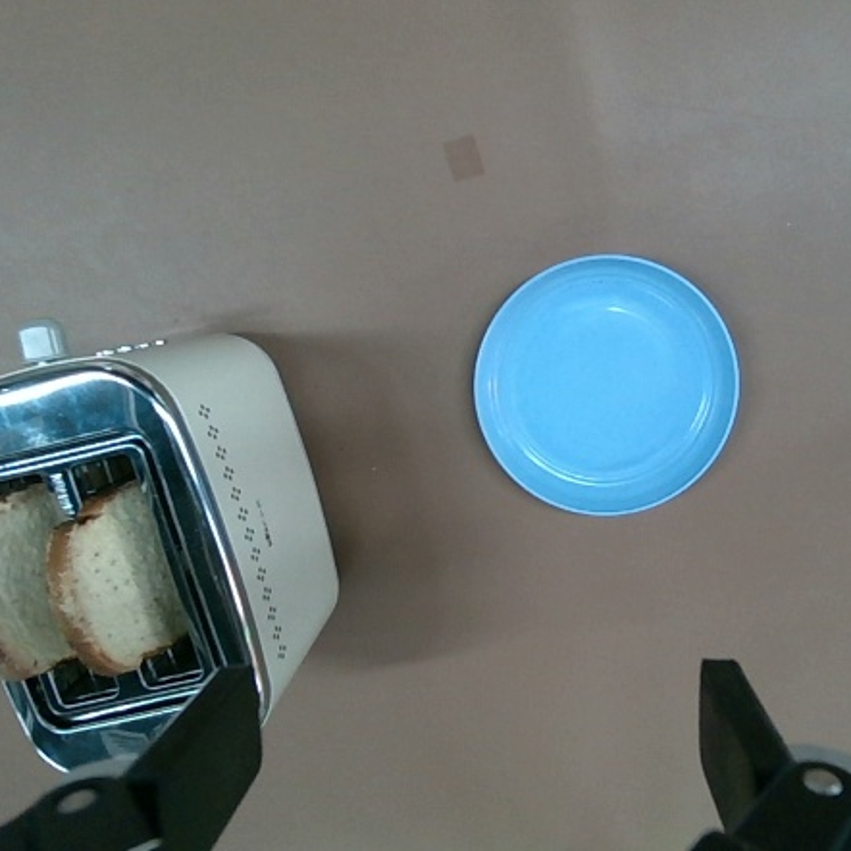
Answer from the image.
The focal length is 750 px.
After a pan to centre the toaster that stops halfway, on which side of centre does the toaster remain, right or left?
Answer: left
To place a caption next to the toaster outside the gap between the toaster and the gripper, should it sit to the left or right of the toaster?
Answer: left
